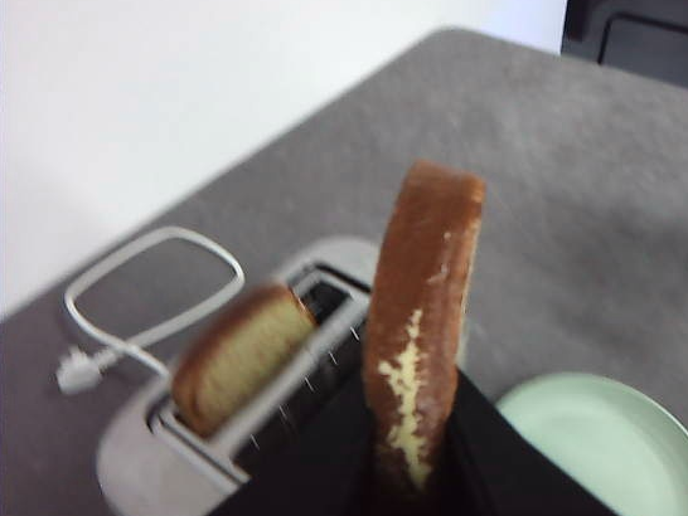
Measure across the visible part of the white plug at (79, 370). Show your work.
Physical size: about 4.5 cm
Edge pixels: (62, 390), (91, 357)
Size in the image = sqrt((91 - 62)^2 + (390 - 357)^2) = 44 px
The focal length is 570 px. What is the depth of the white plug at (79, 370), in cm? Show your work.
Depth = focal length * physical size / size in the image = 570 * 4.5 / 44 = 58.3 cm
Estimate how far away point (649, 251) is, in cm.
70.5
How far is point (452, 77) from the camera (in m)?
1.024
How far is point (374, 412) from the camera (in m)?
0.090
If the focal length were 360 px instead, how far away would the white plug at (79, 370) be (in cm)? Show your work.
Depth = focal length * physical size / size in the image = 360 * 4.5 / 44 = 36.8 cm
